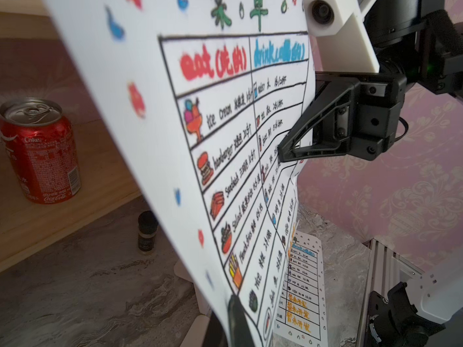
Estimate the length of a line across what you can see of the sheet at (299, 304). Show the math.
Real size ≈ 28.6 cm
Endpoints: (297, 231), (301, 345)
Apparent size = √((301 - 297)² + (345 - 231)²) = 114 px
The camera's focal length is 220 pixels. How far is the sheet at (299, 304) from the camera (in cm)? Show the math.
Distance = focal length · real size / apparent size = 220 · 28.6 / 114 = 55.2 cm
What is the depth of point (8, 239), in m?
0.249
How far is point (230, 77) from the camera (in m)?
0.096
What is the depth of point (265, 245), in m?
0.145
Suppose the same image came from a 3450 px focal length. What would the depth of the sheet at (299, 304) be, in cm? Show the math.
Distance = focal length · real size / apparent size = 3450 · 28.6 / 114 = 865.5 cm
